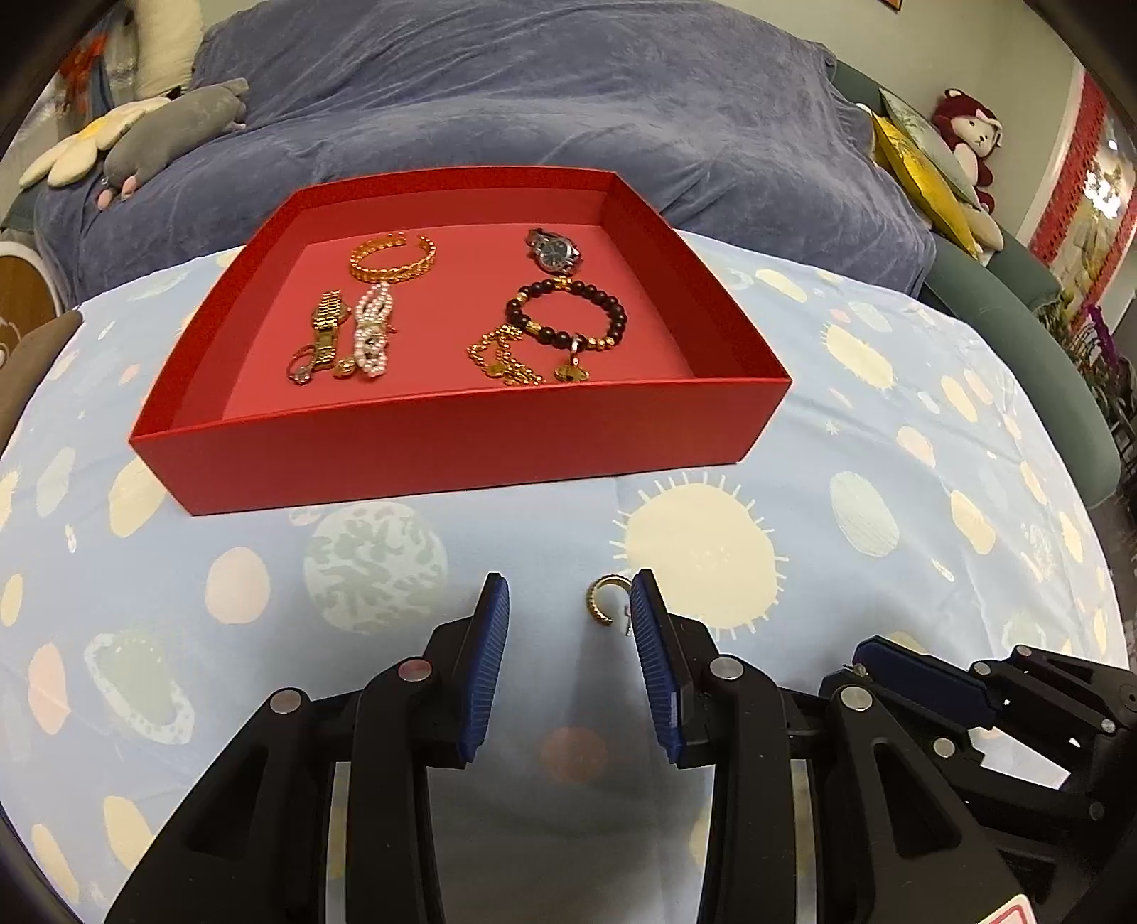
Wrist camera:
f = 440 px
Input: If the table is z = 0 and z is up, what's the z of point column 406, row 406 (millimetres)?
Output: 46 mm.
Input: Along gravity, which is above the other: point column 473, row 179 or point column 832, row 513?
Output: Point column 473, row 179.
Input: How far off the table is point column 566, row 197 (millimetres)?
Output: 25 mm.
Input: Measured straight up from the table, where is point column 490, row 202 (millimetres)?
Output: 20 mm.
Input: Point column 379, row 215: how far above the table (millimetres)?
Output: 15 mm.
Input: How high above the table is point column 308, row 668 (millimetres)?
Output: 0 mm.
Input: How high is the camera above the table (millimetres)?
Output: 136 mm.
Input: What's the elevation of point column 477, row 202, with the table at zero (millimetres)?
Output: 20 mm.
